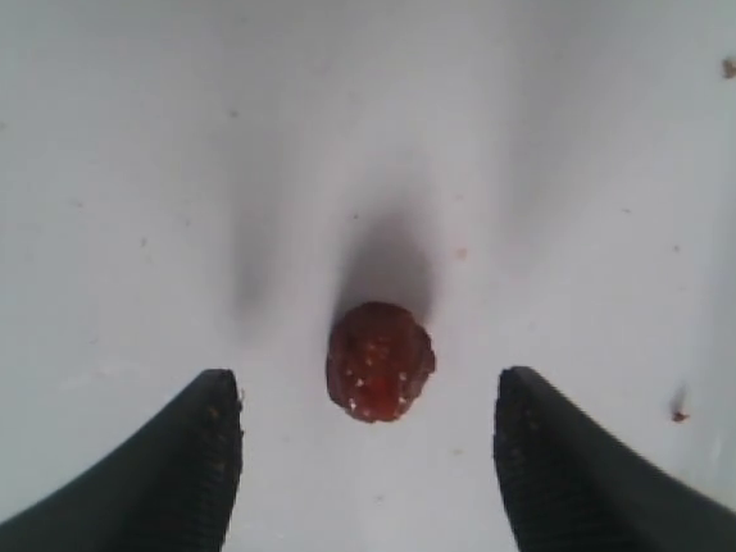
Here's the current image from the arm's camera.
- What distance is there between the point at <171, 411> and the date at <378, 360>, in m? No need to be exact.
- 0.04 m.
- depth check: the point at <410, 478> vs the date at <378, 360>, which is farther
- The point at <410, 478>.
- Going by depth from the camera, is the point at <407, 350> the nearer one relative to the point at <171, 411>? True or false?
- False.
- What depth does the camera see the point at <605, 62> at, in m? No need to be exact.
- 0.14 m.
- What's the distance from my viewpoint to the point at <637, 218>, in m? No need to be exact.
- 0.15 m.
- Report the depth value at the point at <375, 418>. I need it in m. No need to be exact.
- 0.13 m.
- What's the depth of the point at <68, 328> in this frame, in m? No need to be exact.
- 0.14 m.
